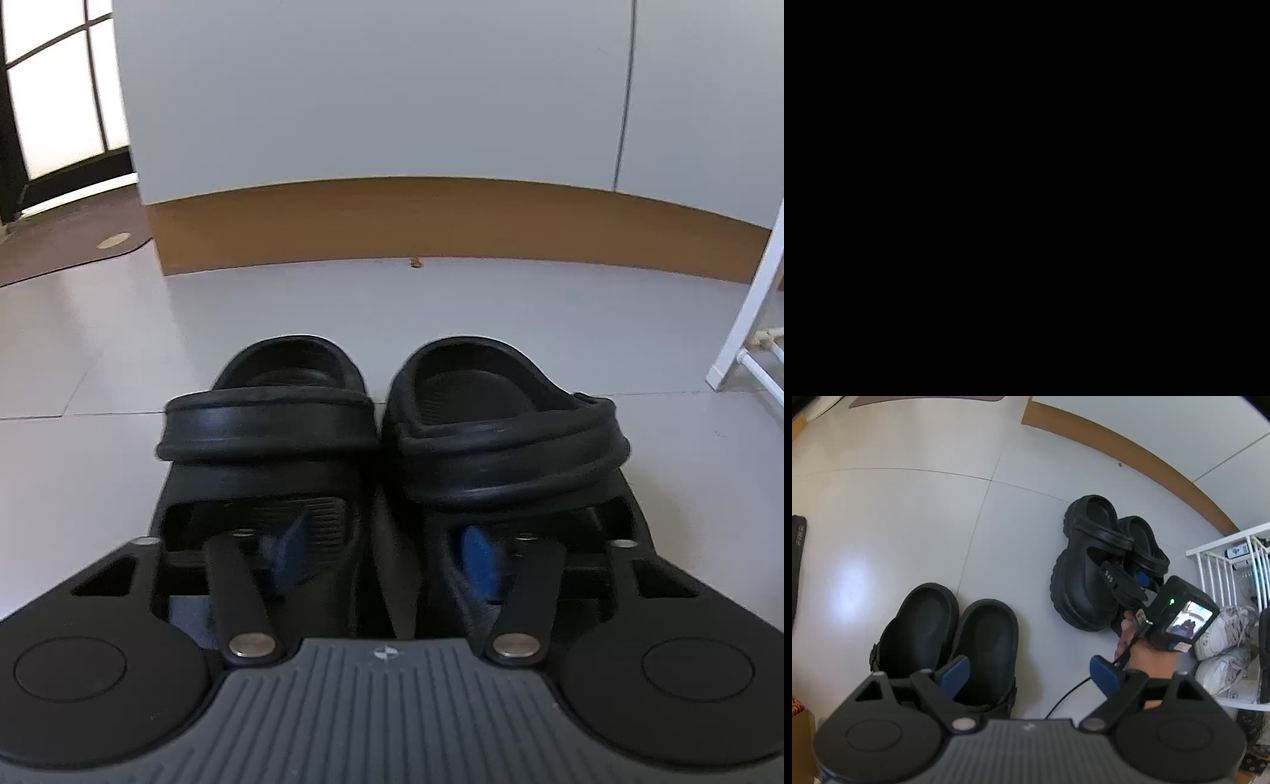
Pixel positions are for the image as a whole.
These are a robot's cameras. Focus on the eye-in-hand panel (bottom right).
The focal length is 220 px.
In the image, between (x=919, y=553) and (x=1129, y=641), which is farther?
(x=919, y=553)

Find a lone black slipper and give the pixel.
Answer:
(798, 544)

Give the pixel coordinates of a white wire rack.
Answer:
(1222,563)

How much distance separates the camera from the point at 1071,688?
14.92 inches

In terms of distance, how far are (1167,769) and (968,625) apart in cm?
30.7

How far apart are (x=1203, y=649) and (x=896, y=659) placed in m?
0.591

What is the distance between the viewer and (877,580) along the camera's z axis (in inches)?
12.59

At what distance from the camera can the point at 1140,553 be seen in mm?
340

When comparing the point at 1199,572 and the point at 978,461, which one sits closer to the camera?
the point at 978,461

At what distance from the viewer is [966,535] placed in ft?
1.204

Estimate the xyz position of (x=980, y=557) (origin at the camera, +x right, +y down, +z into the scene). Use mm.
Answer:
(-86, -86, 368)

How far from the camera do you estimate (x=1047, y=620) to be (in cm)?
38.3

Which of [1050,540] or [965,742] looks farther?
[1050,540]

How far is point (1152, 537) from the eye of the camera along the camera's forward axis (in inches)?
15.32

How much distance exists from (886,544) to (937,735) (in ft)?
1.288

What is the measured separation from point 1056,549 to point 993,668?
241 mm

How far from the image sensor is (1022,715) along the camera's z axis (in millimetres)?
353

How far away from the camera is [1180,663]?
0.456 m

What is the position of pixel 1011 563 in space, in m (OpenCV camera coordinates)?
(-0.033, -0.076, 0.380)
